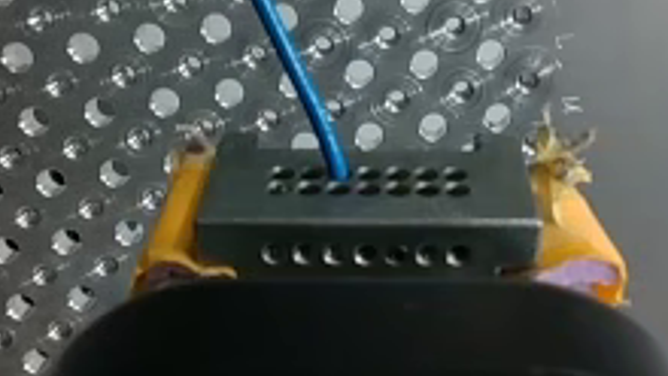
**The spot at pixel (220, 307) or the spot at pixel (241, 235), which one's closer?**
The spot at pixel (220, 307) is nearer.

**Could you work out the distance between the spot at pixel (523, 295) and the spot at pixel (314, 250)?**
It's about 0.043 meters.

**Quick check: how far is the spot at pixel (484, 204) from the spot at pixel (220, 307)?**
~0.049 meters

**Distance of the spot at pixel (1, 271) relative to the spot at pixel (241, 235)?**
Just about 0.203 meters.

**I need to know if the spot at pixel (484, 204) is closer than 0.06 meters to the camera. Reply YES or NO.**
NO

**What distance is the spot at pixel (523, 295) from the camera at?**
0.082 meters from the camera.

